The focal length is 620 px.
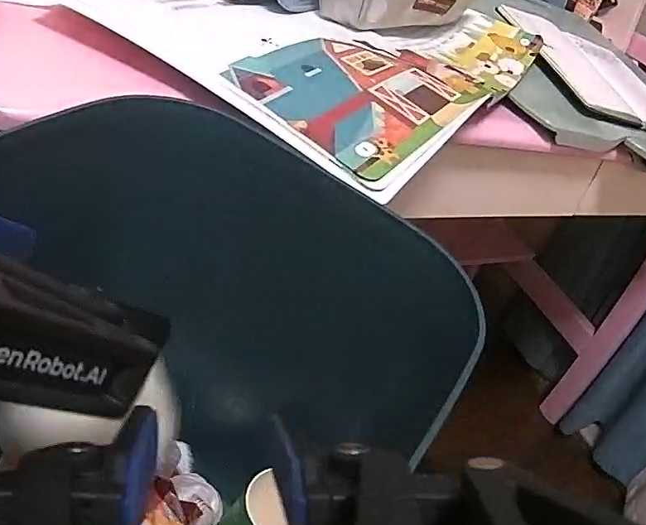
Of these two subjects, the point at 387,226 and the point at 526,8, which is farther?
the point at 526,8

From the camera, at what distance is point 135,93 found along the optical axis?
0.973ft

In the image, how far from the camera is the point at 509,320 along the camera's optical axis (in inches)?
56.75

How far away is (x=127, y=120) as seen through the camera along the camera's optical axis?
300mm

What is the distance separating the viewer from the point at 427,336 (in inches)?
11.18

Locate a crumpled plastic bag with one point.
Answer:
[185, 497]

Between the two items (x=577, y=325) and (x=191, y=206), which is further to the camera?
(x=577, y=325)

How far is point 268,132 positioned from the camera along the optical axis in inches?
12.31

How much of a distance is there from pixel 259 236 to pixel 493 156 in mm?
238

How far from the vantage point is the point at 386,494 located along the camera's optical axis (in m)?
0.083

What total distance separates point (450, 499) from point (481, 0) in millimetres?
684

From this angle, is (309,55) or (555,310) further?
(555,310)

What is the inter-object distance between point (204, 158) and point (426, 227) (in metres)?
0.988

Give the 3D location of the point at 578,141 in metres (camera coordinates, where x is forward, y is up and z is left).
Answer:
(0.503, 0.105, -0.228)

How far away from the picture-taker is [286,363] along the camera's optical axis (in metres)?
0.352

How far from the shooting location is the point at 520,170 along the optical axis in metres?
0.509

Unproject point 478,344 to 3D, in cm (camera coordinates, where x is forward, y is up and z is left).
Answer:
(23.7, -3.2, -6.2)

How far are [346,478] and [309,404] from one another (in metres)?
0.259
